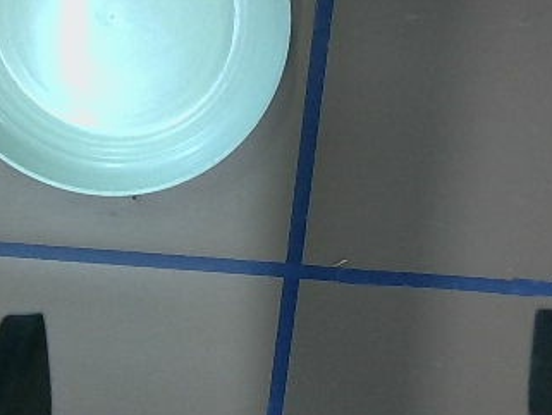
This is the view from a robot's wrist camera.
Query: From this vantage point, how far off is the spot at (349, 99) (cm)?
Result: 46.3 centimeters
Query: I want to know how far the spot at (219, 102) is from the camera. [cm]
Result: 44.7 centimeters
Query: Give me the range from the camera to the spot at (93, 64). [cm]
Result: 44.3 centimeters
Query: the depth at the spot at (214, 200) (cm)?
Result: 48.4 centimeters
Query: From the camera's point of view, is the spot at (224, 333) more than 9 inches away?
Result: yes
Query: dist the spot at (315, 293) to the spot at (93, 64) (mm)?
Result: 196 millimeters
